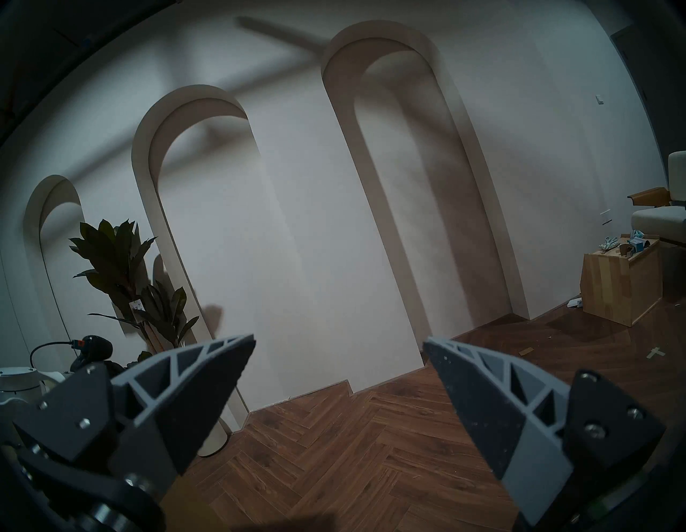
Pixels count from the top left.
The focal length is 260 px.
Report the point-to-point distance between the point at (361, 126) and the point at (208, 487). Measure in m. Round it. about 2.3 metres
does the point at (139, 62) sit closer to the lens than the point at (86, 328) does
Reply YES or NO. YES
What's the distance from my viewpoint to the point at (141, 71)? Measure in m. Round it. about 1.4 metres
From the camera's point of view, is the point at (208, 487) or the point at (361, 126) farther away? the point at (361, 126)
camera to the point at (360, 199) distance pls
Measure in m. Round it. about 1.5 metres
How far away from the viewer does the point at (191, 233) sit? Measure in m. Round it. about 1.7 metres
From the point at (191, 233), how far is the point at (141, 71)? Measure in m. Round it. about 1.2 metres
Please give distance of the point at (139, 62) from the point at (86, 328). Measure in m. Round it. about 2.0 metres
